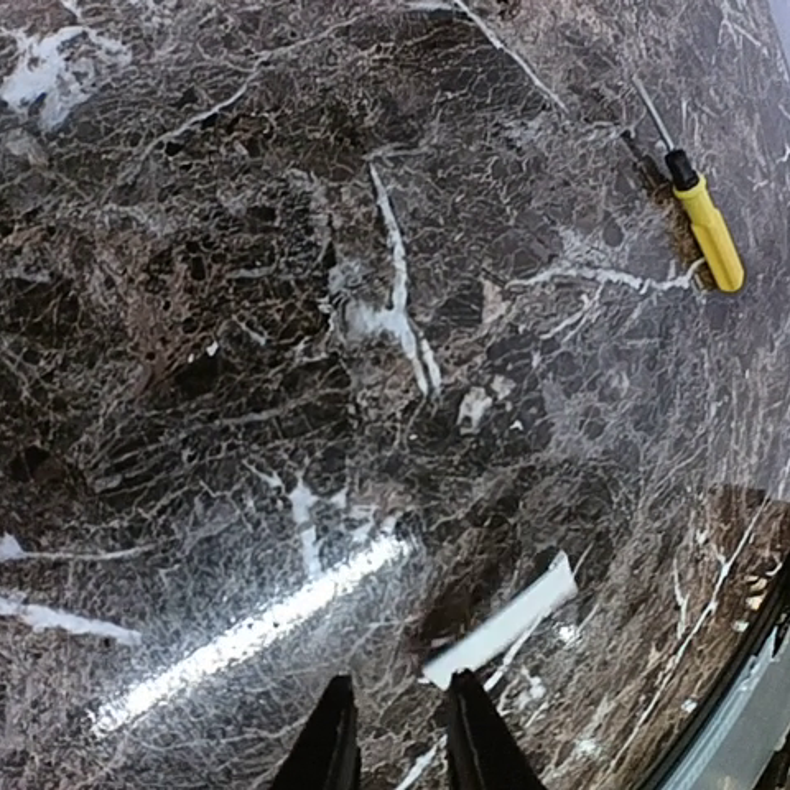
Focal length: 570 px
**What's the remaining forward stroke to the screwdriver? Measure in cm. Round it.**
21 centimetres

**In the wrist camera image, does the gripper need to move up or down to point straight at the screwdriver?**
up

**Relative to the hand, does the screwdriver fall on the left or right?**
right

